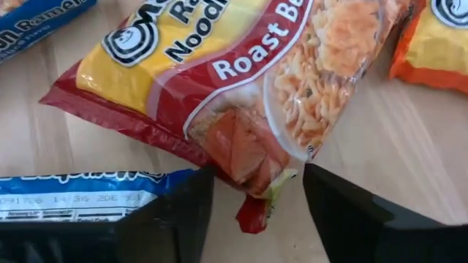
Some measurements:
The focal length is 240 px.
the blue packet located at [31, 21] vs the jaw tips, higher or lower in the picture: higher
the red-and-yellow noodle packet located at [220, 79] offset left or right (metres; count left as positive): +0.016
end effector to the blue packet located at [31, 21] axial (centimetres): 4.6
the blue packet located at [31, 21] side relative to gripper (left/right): left
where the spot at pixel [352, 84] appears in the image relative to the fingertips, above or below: above
